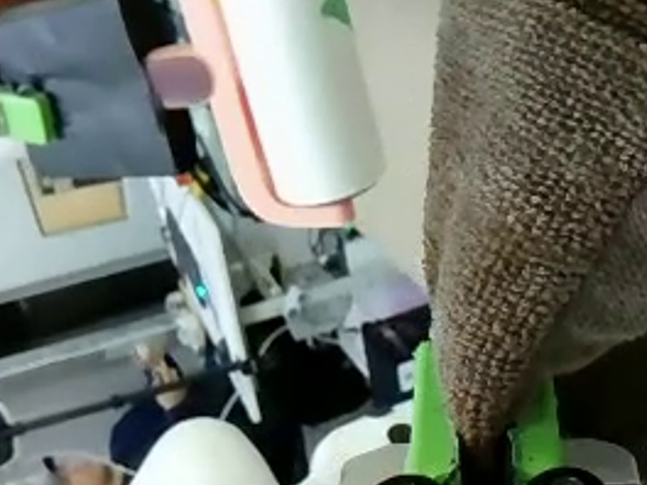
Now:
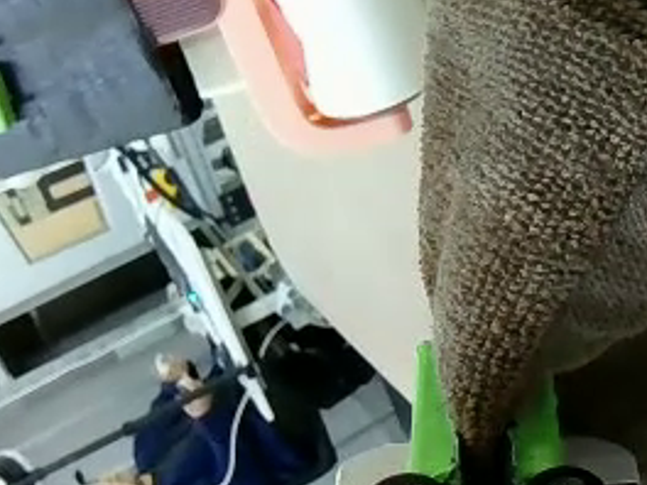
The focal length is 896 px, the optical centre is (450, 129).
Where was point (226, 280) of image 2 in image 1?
[241, 275]
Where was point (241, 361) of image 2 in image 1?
[239, 356]
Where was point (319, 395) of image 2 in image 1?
[308, 408]
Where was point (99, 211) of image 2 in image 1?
[121, 197]
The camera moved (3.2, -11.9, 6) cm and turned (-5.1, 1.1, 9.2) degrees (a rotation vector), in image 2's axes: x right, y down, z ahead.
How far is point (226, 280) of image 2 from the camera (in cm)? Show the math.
Match in image 1: (241, 275)
Lens distortion: too large to triangulate
Depth by eye ~ 220.2 cm
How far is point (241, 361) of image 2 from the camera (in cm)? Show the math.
Match in image 1: (239, 356)
Lens distortion: too large to triangulate
Depth by eye ~ 222.7 cm
